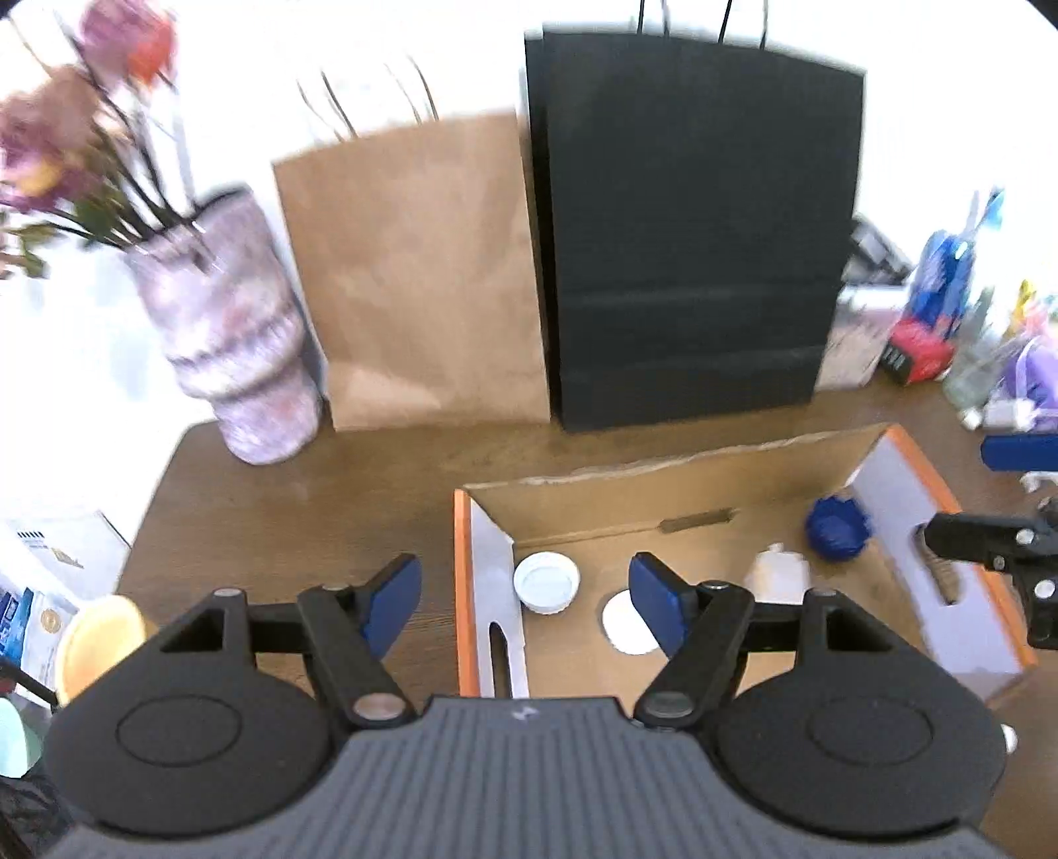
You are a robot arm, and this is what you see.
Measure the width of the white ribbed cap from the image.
42 mm
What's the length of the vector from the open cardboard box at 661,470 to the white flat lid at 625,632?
106 mm
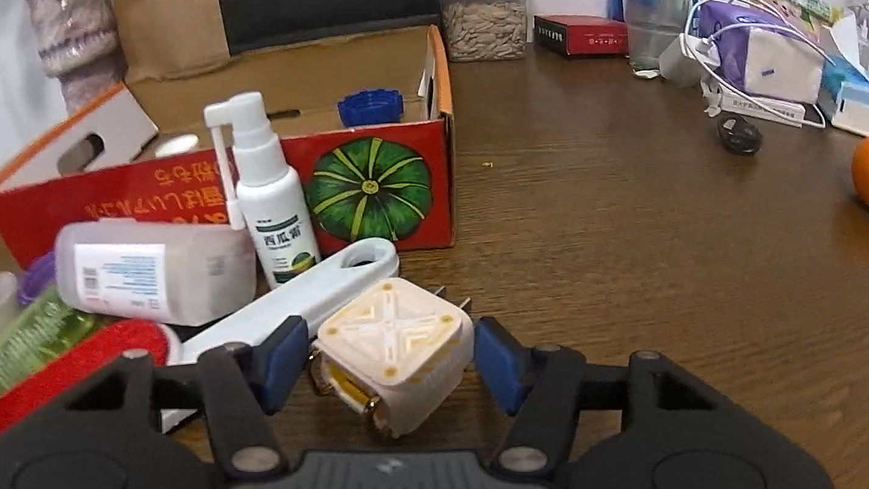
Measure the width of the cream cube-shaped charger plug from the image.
42 mm
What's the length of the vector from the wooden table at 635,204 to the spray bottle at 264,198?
203 mm
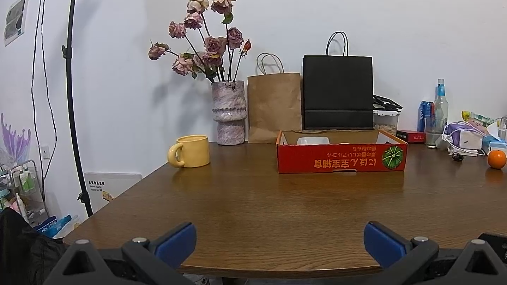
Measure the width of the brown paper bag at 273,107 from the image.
206 mm
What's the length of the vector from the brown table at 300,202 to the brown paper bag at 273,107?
571 mm
